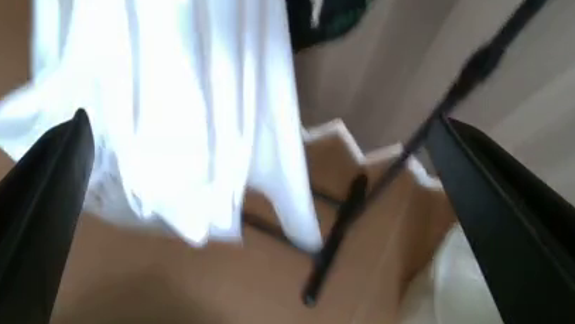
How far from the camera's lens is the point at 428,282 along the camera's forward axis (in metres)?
0.989

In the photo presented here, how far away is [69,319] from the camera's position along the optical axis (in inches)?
43.95

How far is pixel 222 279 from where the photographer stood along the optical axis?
122.7cm

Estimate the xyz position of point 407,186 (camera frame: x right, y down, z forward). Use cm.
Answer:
(35.5, 7.1, 142.5)

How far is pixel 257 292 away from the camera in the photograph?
1227 millimetres

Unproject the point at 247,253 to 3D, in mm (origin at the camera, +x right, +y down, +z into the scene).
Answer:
(-110, 253, 1266)

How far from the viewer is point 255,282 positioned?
1.237m

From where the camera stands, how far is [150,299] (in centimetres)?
117.3

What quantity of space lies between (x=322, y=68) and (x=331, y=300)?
60.8cm

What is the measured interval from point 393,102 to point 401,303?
20.18 inches

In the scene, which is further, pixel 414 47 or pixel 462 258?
pixel 462 258

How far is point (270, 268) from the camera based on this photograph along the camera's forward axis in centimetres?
126.0

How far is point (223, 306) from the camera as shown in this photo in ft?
3.924

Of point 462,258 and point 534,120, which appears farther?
point 462,258

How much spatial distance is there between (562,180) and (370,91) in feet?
1.572

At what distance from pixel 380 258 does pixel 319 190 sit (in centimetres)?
25.0

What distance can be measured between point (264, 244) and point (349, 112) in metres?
0.439

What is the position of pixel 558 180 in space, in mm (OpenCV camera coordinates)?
(622, 41, 1138)

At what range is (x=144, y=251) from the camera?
4.019 ft

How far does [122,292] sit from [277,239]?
1.453 ft

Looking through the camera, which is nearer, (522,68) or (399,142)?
(522,68)

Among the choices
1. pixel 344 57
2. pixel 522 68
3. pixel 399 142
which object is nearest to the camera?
pixel 522 68

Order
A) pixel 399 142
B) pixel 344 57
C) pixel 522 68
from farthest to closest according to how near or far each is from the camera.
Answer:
pixel 399 142 → pixel 344 57 → pixel 522 68
